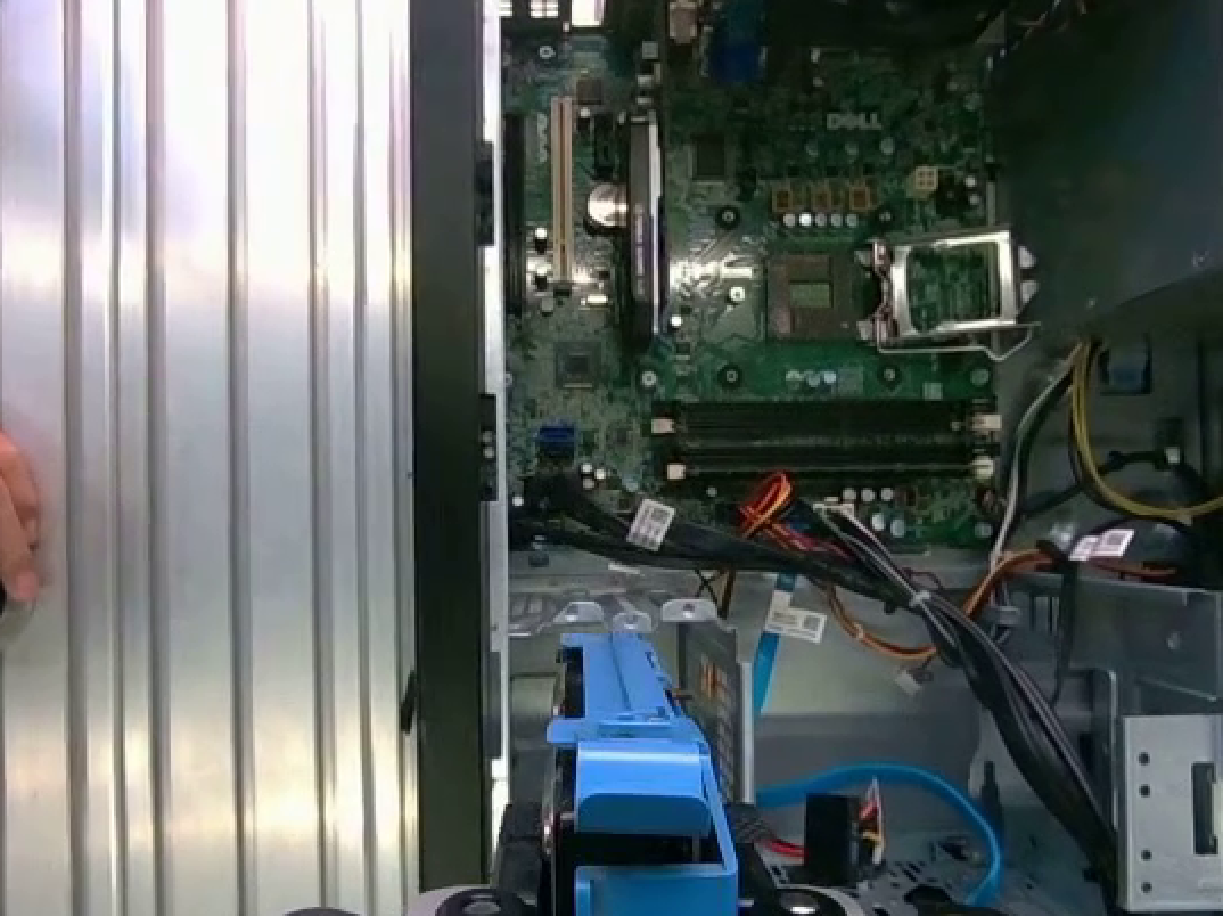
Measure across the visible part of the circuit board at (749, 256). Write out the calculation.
Actual size ≈ 19.8 cm
Opposite edges: (749, 60), (749, 481)
Size in the image = 481 - 60 = 421 px
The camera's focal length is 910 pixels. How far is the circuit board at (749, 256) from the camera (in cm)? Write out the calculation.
Depth = focal length * actual size / size in the image = 910 * 19.8 / 421 = 42.8 cm
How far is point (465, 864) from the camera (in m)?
0.26
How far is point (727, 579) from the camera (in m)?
0.37
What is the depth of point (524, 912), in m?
0.11
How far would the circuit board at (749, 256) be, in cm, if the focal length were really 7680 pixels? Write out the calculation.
Depth = focal length * actual size / size in the image = 7680 * 19.8 / 421 = 361.2 cm
